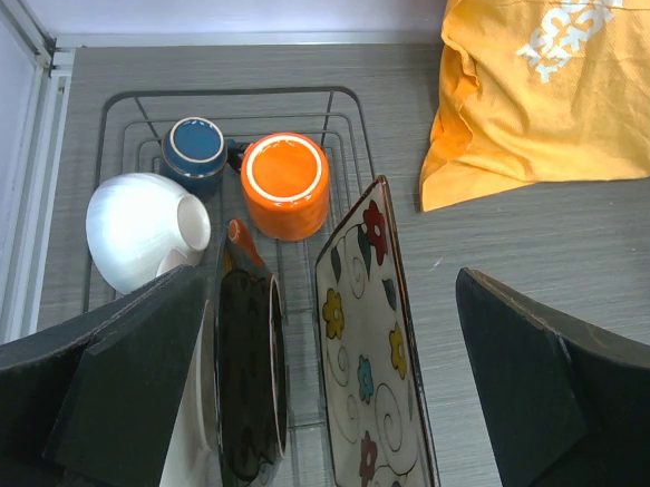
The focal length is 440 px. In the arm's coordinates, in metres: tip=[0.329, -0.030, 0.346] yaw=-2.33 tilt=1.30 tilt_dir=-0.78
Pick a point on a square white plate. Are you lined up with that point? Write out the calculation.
Square white plate: at (372, 332)
Going straight down, the gripper lands at: (306, 370)
Gap right in the image: about 0.041 m
Gap up in the image: about 0.008 m
Image right, in the arm's axes = (cos(yaw), sin(yaw)) = (cos(-2.33), sin(-2.33)) = (-0.688, -0.725)
Image up, in the arm's axes = (-sin(yaw), cos(yaw)) = (0.725, -0.688)
Move = gap right * image right + gap up * image up = 0.041 * (-0.688, -0.725) + 0.008 * (0.725, -0.688) = (-0.022, -0.035) m
Goal = tip + move = (0.329, -0.030) + (-0.022, -0.035) = (0.307, -0.065) m
Distance to move = sqrt((-0.022)^2 + (-0.035)^2) = 0.041 m
Lined up (within 0.02 m)? 0.041 >= 0.02, so no
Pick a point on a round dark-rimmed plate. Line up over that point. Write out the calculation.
Round dark-rimmed plate: at (248, 375)
Going straight down, the gripper lands at: (306, 370)
Gap right in the image: about -0.038 m
Gap up in the image: about -0.022 m
Image right, in the arm's axes = (cos(yaw), sin(yaw)) = (cos(-2.33), sin(-2.33)) = (-0.688, -0.725)
Image up, in the arm's axes = (-sin(yaw), cos(yaw)) = (0.725, -0.688)
Move = gap right * image right + gap up * image up = -0.038 * (-0.688, -0.725) + (-0.022) * (0.725, -0.688) = (0.010, 0.043) m
Goal = tip + move = (0.329, -0.030) + (0.010, 0.043) = (0.339, 0.013) m
Distance to move = sqrt(0.010^2 + 0.043^2) = 0.044 m
Lined up before moving (within 0.02 m)? 0.044 >= 0.02, so no
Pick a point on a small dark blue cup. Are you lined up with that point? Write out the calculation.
Small dark blue cup: at (193, 149)
Going straight down, the gripper lands at: (306, 370)
Gap right in the image: about -0.115 m
Gap up in the image: about 0.188 m
Image right, in the arm's axes = (cos(yaw), sin(yaw)) = (cos(-2.33), sin(-2.33)) = (-0.688, -0.725)
Image up, in the arm's axes = (-sin(yaw), cos(yaw)) = (0.725, -0.688)
Move = gap right * image right + gap up * image up = -0.115 * (-0.688, -0.725) + 0.188 * (0.725, -0.688) = (0.215, -0.046) m
Goal = tip + move = (0.329, -0.030) + (0.215, -0.046) = (0.544, -0.076) m
Distance to move = sqrt(0.215^2 + (-0.046)^2) = 0.220 m
Lined up (within 0.02 m)? 0.220 >= 0.02, so no
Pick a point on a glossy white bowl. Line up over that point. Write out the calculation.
Glossy white bowl: at (138, 225)
Going straight down, the gripper lands at: (306, 370)
Gap right in the image: about -0.144 m
Gap up in the image: about 0.101 m
Image right, in the arm's axes = (cos(yaw), sin(yaw)) = (cos(-2.33), sin(-2.33)) = (-0.688, -0.725)
Image up, in the arm's axes = (-sin(yaw), cos(yaw)) = (0.725, -0.688)
Move = gap right * image right + gap up * image up = -0.144 * (-0.688, -0.725) + 0.101 * (0.725, -0.688) = (0.172, 0.035) m
Goal = tip + move = (0.329, -0.030) + (0.172, 0.035) = (0.501, 0.005) m
Distance to move = sqrt(0.172^2 + 0.035^2) = 0.176 m
Lined up before moving (within 0.02 m)? 0.176 >= 0.02, so no
